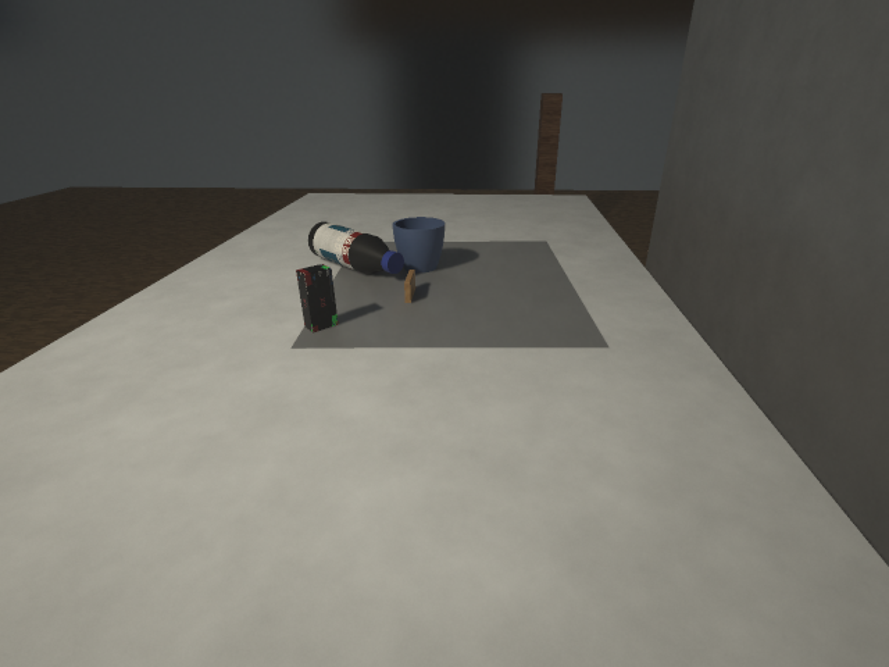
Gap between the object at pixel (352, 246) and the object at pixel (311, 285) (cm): 12.2
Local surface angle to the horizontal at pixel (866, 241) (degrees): 90
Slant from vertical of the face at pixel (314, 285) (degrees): 0
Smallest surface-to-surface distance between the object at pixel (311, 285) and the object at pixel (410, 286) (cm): 9.5
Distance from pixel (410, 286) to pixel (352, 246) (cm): 13.5
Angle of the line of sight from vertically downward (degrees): 63
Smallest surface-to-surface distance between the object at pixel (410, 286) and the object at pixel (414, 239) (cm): 5.0
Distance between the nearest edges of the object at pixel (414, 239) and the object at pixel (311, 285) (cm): 16.7
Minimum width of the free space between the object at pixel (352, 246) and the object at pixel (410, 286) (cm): 3.0
